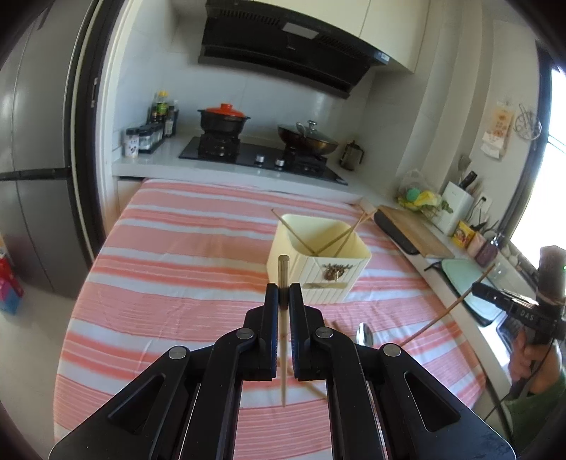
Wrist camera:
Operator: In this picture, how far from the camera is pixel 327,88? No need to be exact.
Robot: 103 centimeters.
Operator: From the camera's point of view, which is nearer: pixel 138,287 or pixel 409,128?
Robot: Pixel 138,287.
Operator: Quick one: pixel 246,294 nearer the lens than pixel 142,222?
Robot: Yes.
